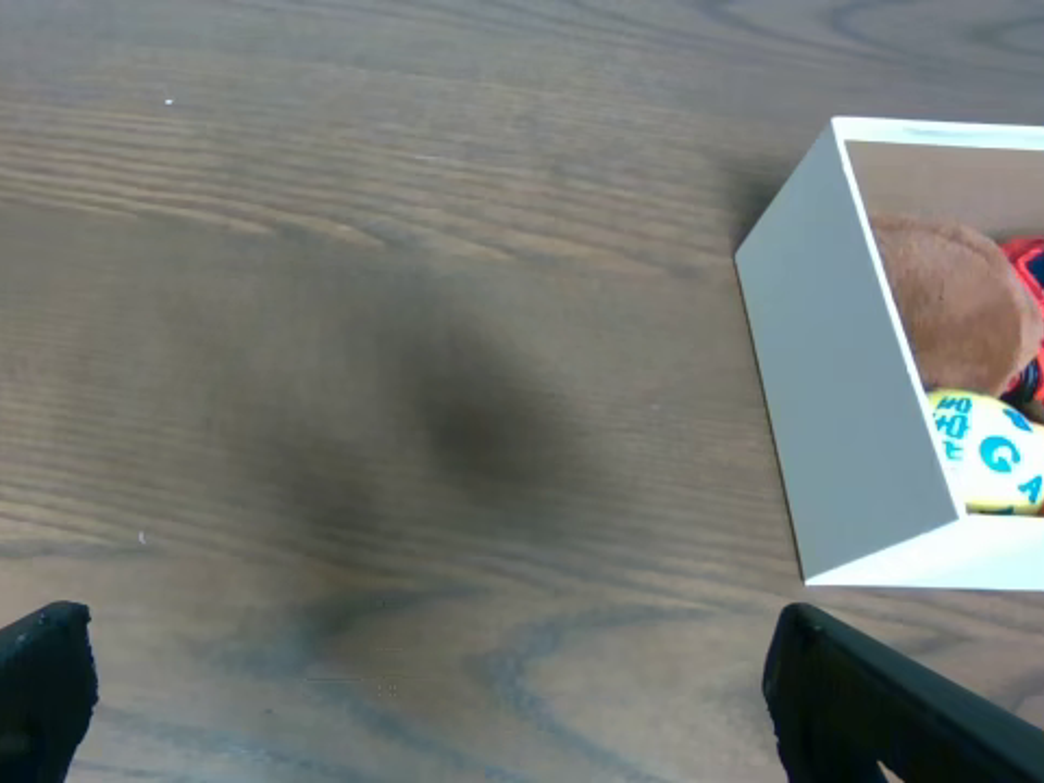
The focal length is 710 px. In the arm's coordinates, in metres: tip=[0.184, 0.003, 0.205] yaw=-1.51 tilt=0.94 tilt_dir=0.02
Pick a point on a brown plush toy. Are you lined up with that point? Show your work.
Brown plush toy: pixel (968, 307)
Where the gripper would land if it went straight down: (388, 718)
Error right in the image ≈ 0.234 m
Error up in the image ≈ 0.152 m
Image right, in the arm's axes = (cos(yaw), sin(yaw)) = (cos(-1.51), sin(-1.51)) = (0.061, -0.998)
Image up, in the arm's axes = (-sin(yaw), cos(yaw)) = (0.998, 0.061)
Move = error right · image right + error up · image up = 0.234 · (0.061, -0.998) + 0.152 · (0.998, 0.061) = (0.166, -0.224) m
New position = tip + move = (0.184, 0.003) + (0.166, -0.224) = (0.350, -0.221) m
Length of the move = √(0.166² + (-0.224)²) = 0.279 m
Lined up (within 0.02 m)? 0.279 ≥ 0.02, so no
